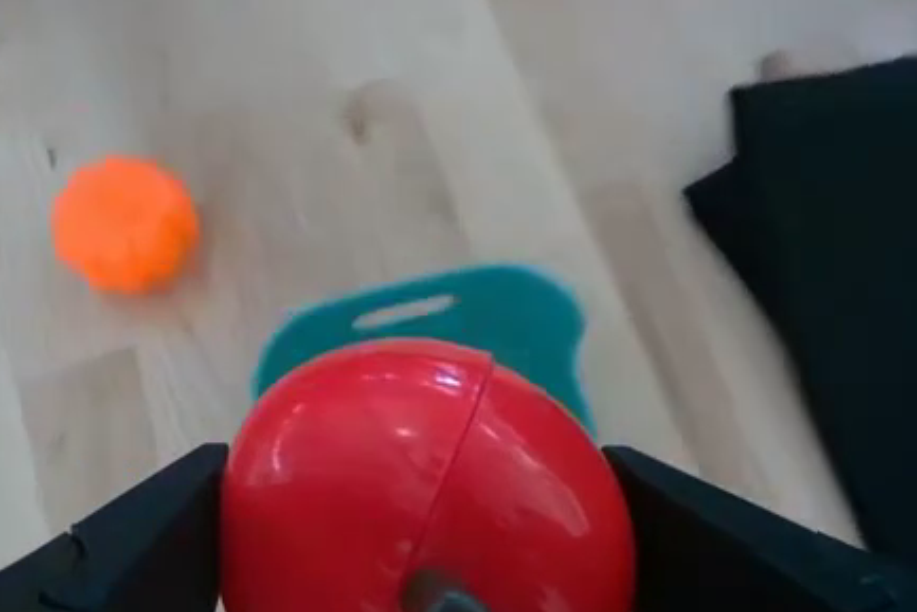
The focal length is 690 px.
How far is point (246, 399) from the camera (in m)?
0.252
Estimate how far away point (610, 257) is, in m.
0.258
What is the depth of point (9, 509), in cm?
24.7
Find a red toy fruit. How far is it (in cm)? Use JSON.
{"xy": [428, 534], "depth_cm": 8.0}
